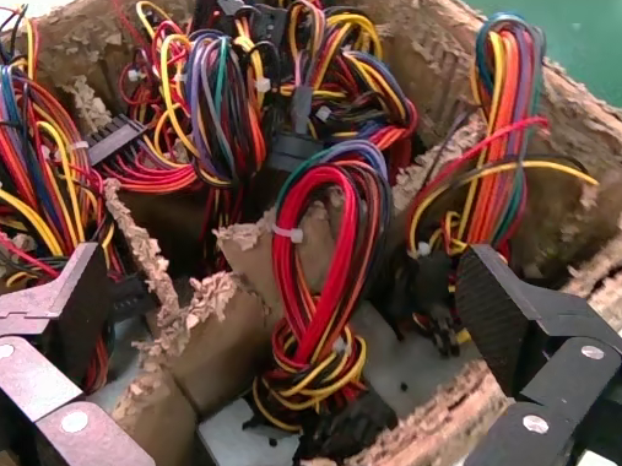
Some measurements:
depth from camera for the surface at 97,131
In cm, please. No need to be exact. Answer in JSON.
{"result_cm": 24}
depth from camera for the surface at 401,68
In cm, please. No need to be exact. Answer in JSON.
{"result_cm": 29}
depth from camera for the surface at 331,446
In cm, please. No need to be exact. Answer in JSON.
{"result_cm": 22}
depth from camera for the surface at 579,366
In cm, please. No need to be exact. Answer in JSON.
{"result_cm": 10}
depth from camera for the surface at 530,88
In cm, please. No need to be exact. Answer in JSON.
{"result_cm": 20}
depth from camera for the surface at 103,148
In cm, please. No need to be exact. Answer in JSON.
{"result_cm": 23}
